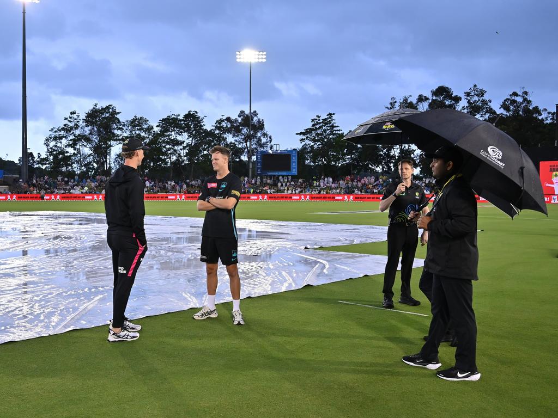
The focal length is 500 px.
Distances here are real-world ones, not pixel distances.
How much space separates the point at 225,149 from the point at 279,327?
2.09 metres

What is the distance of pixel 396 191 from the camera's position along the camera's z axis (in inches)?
228

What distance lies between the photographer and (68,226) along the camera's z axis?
685 inches

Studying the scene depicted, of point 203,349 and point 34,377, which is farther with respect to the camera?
point 203,349

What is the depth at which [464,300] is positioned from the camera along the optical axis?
4023 millimetres

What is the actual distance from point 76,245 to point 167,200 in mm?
40088

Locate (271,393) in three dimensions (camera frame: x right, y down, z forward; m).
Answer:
(-0.05, 1.37, 3.71)

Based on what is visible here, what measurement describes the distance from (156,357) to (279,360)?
1098 millimetres

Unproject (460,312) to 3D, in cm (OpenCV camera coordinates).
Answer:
(146, 84, 402)

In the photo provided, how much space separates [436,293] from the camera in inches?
168

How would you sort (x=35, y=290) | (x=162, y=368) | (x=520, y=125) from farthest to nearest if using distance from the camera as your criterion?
(x=520, y=125) → (x=35, y=290) → (x=162, y=368)

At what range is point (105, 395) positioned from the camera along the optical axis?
365 cm

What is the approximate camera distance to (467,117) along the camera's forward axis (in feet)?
13.1

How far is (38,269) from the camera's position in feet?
28.1

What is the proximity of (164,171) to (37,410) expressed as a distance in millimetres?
76757

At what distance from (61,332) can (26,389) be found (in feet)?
4.74

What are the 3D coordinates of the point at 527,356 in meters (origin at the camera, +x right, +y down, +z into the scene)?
(2.26, 1.35, 4.55)

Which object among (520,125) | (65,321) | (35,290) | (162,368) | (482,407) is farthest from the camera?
(520,125)

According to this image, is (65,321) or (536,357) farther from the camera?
(65,321)

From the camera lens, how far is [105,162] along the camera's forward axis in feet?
251

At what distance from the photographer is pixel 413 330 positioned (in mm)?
5434

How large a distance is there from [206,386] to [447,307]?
2117 millimetres

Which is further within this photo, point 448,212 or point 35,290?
point 35,290
